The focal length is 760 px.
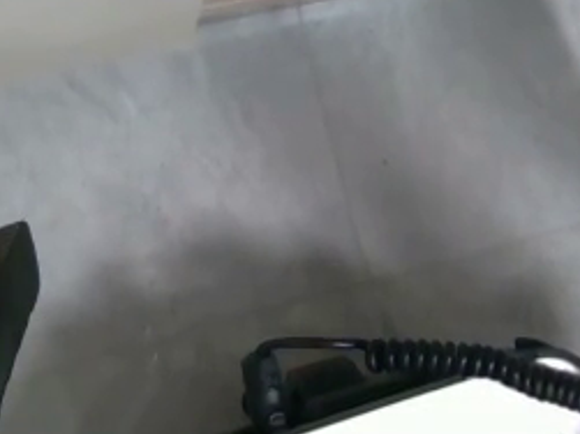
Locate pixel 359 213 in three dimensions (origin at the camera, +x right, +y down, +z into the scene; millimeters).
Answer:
(64, -1, 717)

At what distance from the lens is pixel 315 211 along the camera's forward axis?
70.8 cm

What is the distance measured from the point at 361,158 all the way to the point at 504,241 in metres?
0.164

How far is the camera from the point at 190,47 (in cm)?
70.1

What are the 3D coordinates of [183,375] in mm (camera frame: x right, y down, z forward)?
(-98, 144, 668)

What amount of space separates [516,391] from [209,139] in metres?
0.362

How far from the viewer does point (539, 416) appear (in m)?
0.472

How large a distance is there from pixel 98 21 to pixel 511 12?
0.452m

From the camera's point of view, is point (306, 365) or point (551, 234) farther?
point (551, 234)

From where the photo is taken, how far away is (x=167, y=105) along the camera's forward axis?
2.268 ft

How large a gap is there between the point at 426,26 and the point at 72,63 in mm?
359

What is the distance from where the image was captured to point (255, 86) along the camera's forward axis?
71.0 cm

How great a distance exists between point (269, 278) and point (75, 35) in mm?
290

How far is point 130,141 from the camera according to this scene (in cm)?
68.1

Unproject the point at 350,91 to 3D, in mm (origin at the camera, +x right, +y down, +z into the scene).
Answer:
(55, -117, 728)

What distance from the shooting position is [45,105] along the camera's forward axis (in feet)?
2.190

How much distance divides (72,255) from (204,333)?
13.7 cm

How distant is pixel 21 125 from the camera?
2.169 feet

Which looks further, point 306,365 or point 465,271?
point 465,271

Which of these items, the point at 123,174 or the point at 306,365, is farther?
the point at 123,174

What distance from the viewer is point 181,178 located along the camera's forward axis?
687 mm
